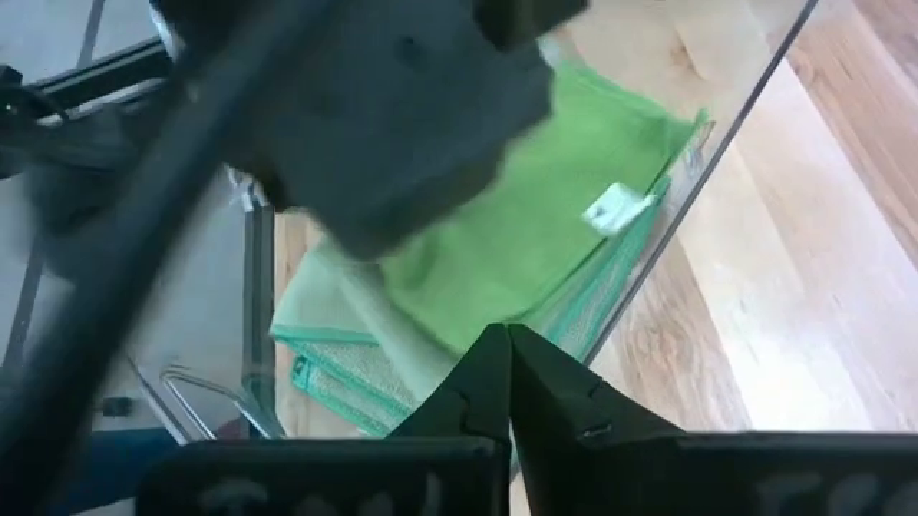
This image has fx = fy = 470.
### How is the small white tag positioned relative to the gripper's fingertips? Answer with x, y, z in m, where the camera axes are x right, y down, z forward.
(0.070, -0.046, 0.124)

